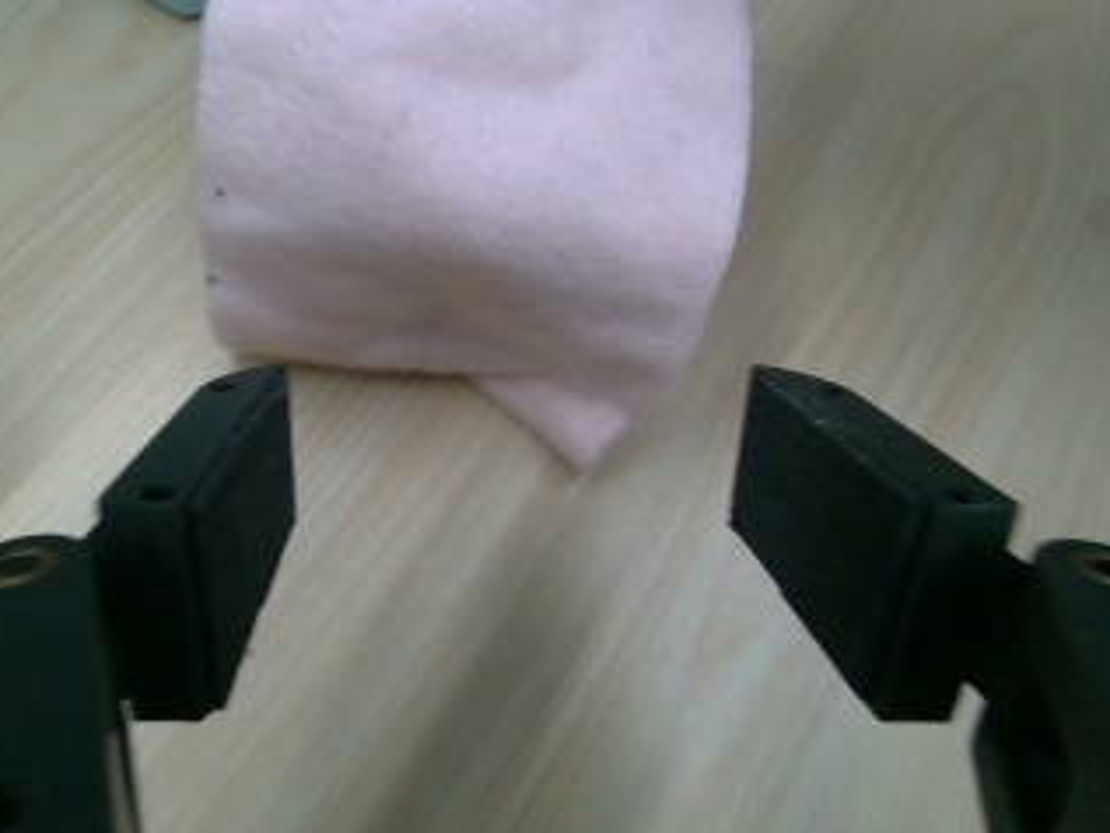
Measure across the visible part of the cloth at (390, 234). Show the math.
True size ≈ 8.2 cm
Edges: (204, 234), (733, 234)
Apparent size = 733 - 204 = 529 px
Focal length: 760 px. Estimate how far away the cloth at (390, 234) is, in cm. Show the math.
Depth = focal length × true size / apparent size = 760 × 8.2 / 529 = 11.8 cm
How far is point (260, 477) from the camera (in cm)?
9.0
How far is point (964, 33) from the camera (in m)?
0.20
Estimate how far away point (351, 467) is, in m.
0.14
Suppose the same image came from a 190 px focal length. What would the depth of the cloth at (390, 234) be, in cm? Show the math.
Depth = focal length × true size / apparent size = 190 × 8.2 / 529 = 2.9 cm
